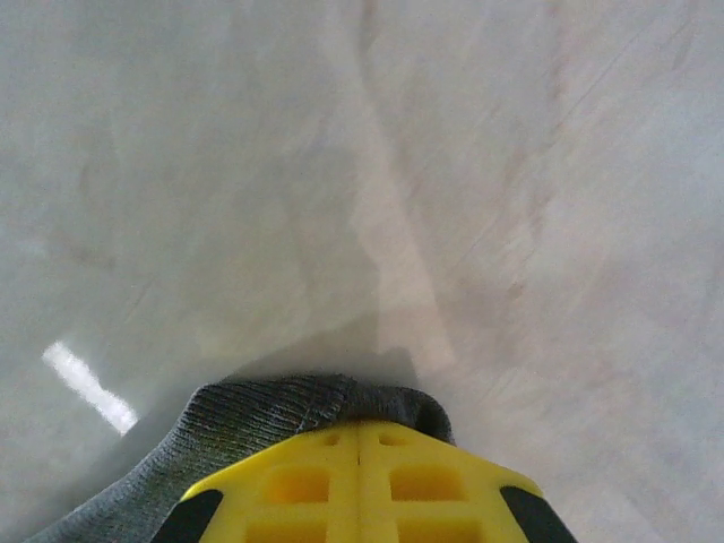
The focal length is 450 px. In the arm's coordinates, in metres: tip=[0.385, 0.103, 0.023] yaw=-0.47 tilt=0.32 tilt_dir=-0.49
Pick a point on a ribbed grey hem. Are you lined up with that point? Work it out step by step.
Ribbed grey hem: pixel (283, 413)
Going straight down, the gripper lands at: (351, 423)
Error right in the image ≈ -0.015 m
Error up in the image ≈ 0.014 m
Image right, in the arm's axes = (cos(yaw), sin(yaw)) = (cos(-0.47), sin(-0.47)) = (0.892, -0.453)
Image up, in the arm's axes = (-sin(yaw), cos(yaw)) = (0.453, 0.892)
Move = error right × image right + error up × image up = -0.015 × (0.892, -0.453) + 0.014 × (0.453, 0.892) = (-0.007, 0.019) m
Target = tip + move = (0.385, 0.103) + (-0.007, 0.019) = (0.378, 0.122) m
Length of the move = √((-0.007)² + 0.019²) = 0.02025 m
Lined up (within 0.02 m)? 0.02025 ≥ 0.02, so no
